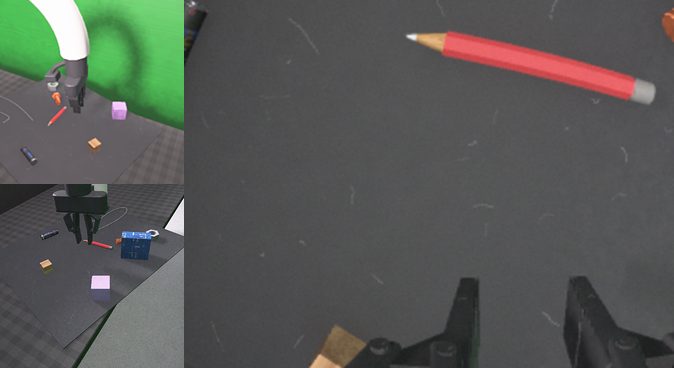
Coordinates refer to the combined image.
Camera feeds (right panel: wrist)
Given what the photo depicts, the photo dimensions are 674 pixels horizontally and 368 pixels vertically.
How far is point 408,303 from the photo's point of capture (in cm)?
19.3

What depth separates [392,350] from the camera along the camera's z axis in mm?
80

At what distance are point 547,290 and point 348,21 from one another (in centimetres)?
16.2

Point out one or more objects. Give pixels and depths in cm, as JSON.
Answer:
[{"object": "cube", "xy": [331, 357], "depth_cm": 18.2}, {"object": "pencil", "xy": [539, 64], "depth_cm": 14.2}]

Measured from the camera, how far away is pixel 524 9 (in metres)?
0.14

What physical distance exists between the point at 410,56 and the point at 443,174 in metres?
0.06

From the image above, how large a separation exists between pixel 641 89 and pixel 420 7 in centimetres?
10.2

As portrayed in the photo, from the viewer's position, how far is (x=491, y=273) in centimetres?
18.2

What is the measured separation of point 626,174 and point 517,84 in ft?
0.22

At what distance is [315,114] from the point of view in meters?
0.17

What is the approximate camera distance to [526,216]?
172mm

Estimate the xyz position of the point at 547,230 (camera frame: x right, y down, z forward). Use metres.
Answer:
(0.056, 0.022, 0.172)

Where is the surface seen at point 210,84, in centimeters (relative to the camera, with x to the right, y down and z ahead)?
(-11.9, -5.0, 17.4)

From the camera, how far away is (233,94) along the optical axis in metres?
0.17

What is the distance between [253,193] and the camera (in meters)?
0.19
